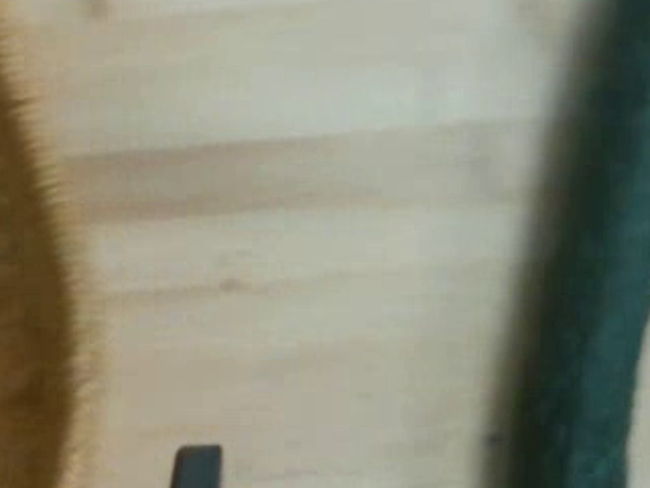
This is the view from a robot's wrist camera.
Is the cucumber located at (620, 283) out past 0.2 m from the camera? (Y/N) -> Y
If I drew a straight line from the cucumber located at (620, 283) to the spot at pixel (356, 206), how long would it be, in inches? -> about 3.5 in
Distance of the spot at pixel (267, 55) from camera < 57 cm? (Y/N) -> Y
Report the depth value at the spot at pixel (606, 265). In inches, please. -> about 15.3 in
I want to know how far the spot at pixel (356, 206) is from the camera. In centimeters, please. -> about 41.2 cm
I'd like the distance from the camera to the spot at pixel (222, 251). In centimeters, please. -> about 40.7 cm
